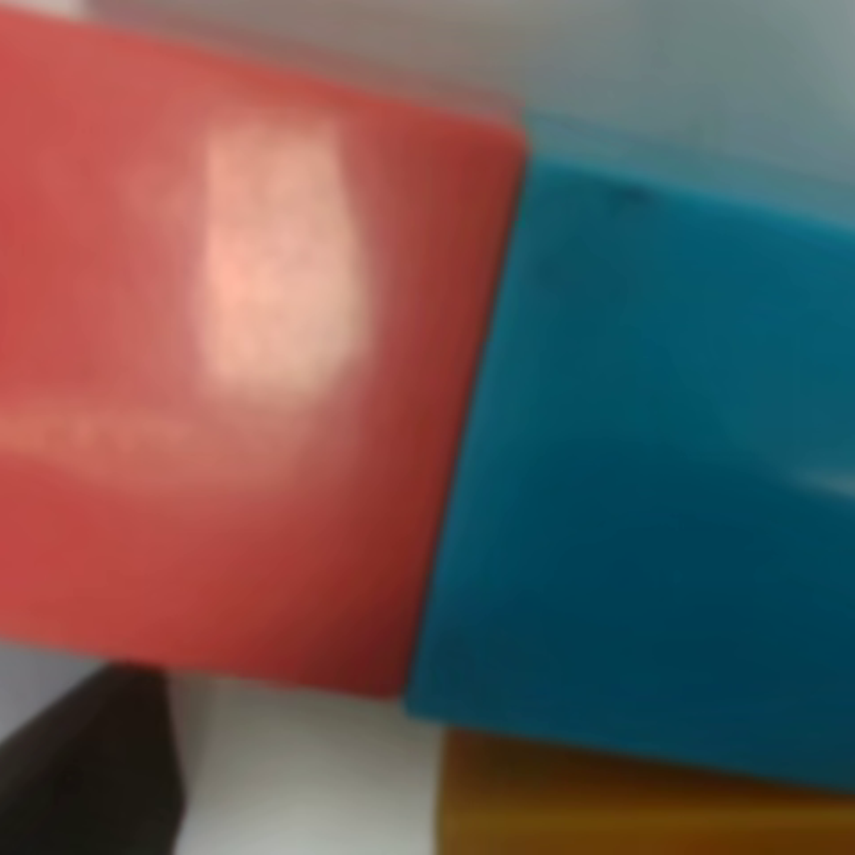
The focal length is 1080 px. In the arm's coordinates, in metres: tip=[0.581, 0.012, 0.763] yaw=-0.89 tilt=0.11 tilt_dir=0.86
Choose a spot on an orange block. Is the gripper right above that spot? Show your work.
Orange block: at (670, 806)
Going straight down, the gripper lands at: (551, 699)
Error right in the picture ≈ 0.009 m
Error up in the picture ≈ 0.006 m, ignoring height (the point only appears below the landing spot because of the viewpoint)
Picture right, in the arm's axes = (cos(yaw), sin(yaw)) = (cos(-0.89), sin(-0.89)) = (0.629, -0.777)
Picture up, in the arm's axes = (-sin(yaw), cos(yaw)) = (0.777, 0.629)
Move = error right · picture right + error up · picture up = 0.009 · (0.629, -0.777) + 0.006 · (0.777, 0.629) = (0.010, -0.003) m
Goal = tip + move = (0.581, 0.012) + (0.010, -0.003) = (0.591, 0.009) m
Distance to move = √(0.010² + (-0.003)²) = 0.010 m
Lined up (within 0.02 m)? 0.010 < 0.02, so yes
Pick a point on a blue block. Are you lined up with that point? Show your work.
Blue block: at (772, 453)
Going straight down, the gripper lands at: (551, 699)
Error right in the picture ≈ 0.014 m
Error up in the picture ≈ 0.038 m
Picture right, in the arm's axes = (cos(yaw), sin(yaw)) = (cos(-0.89), sin(-0.89)) = (0.629, -0.777)
Picture up, in the arm's axes = (-sin(yaw), cos(yaw)) = (0.777, 0.629)
Move = error right · picture right + error up · picture up = 0.014 · (0.629, -0.777) + 0.038 · (0.777, 0.629) = (0.038, 0.013) m
Goal = tip + move = (0.581, 0.012) + (0.038, 0.013) = (0.619, 0.025) m
Distance to move = √(0.038² + 0.013²) = 0.040 m
Lined up (within 0.02 m)? 0.040 ≥ 0.02, so no
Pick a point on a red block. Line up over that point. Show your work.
Red block: at (227, 262)
Going straight down, the gripper lands at: (551, 699)
Error right in the picture ≈ -0.025 m
Error up in the picture ≈ 0.052 m
Picture right, in the arm's axes = (cos(yaw), sin(yaw)) = (cos(-0.89), sin(-0.89)) = (0.629, -0.777)
Picture up, in the arm's axes = (-sin(yaw), cos(yaw)) = (0.777, 0.629)
Move = error right · picture right + error up · picture up = -0.025 · (0.629, -0.777) + 0.052 · (0.777, 0.629) = (0.025, 0.052) m
Goal = tip + move = (0.581, 0.012) + (0.025, 0.052) = (0.606, 0.064) m
Distance to move = √(0.025² + 0.052²) = 0.058 m
Lined up already (within 0.02 m)? 0.058 ≥ 0.02, so no
